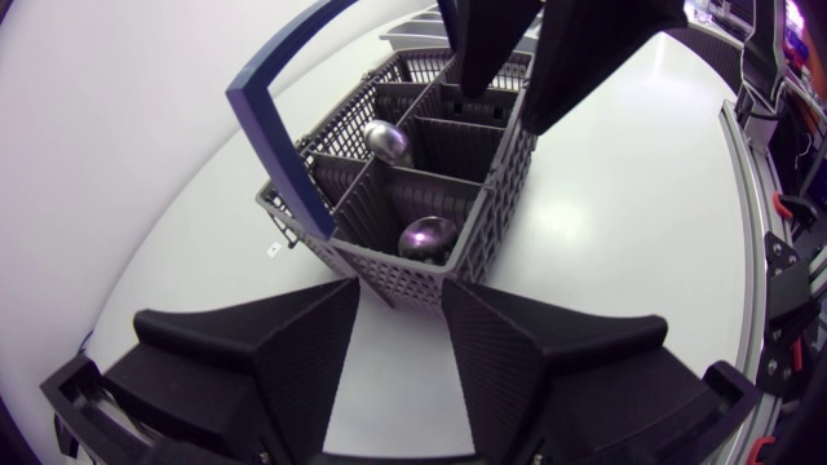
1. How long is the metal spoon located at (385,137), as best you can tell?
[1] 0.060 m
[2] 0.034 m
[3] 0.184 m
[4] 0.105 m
2
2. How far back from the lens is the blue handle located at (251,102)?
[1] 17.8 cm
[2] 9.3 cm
2
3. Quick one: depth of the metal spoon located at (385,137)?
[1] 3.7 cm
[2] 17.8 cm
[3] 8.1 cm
2
